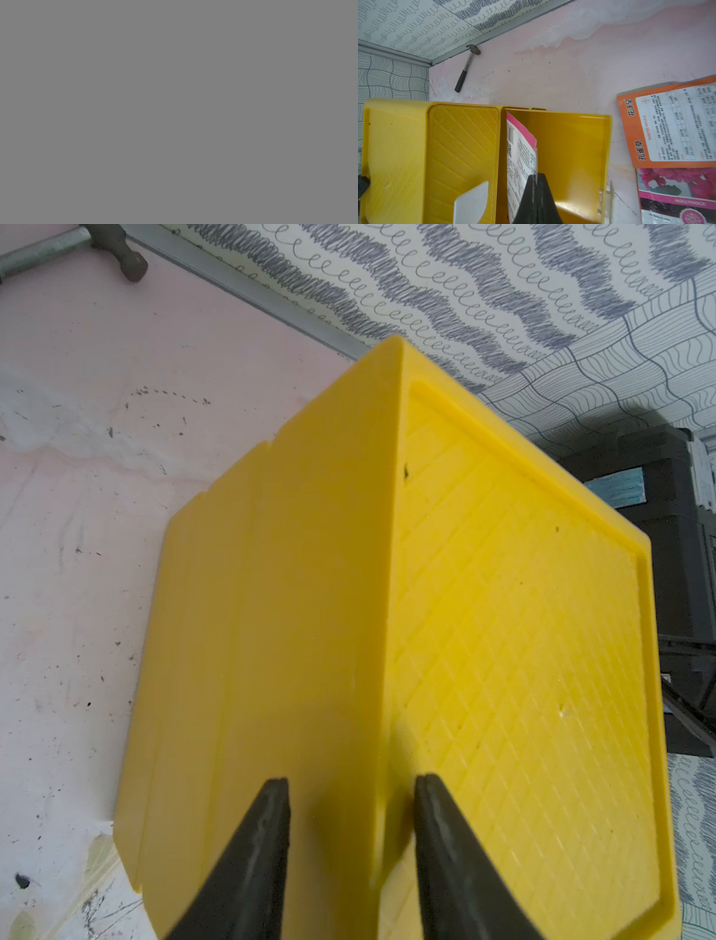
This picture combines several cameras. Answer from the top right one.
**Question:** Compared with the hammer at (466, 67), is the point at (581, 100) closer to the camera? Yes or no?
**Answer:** yes

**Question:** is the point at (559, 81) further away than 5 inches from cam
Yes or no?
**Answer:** yes

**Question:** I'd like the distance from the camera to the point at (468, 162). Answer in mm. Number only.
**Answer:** 123

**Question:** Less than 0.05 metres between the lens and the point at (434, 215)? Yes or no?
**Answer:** no

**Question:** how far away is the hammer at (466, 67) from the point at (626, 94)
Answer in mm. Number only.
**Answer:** 461

